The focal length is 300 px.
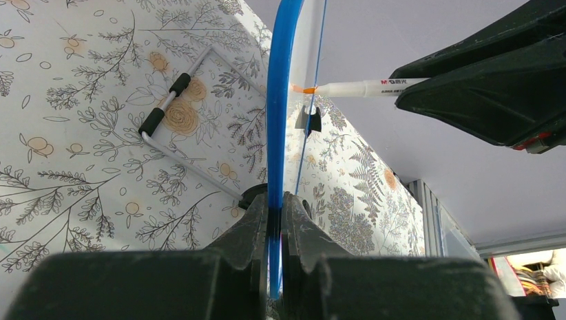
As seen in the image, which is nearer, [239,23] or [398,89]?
[398,89]

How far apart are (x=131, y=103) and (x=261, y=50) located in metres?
0.213

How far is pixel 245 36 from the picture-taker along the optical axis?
1.273ft

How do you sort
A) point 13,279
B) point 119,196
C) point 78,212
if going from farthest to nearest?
point 119,196 > point 78,212 > point 13,279

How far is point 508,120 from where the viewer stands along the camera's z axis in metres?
0.173

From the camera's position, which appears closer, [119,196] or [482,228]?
[119,196]

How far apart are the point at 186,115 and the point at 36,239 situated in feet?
0.481

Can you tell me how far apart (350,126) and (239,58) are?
23.7 cm

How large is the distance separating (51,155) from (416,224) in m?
0.557

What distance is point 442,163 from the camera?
63.0 centimetres

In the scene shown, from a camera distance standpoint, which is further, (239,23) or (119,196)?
(239,23)

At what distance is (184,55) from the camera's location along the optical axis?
0.985 ft

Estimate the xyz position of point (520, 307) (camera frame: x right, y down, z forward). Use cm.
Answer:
(31.7, 19.8, 38.8)

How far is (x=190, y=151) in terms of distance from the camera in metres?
0.262

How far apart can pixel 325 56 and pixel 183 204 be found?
0.399m

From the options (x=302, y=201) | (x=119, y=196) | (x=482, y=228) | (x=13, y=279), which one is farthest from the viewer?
(x=482, y=228)

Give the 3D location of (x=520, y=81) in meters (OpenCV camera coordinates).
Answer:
(0.122, -0.040, 0.151)

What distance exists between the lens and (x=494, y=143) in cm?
18.5

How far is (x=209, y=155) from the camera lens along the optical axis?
0.275m

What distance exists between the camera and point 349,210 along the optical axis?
1.344ft

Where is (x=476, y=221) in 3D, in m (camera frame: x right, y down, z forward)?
(0.476, 0.151, 0.719)

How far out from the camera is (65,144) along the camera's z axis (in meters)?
0.196

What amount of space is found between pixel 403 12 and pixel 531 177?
0.442 m
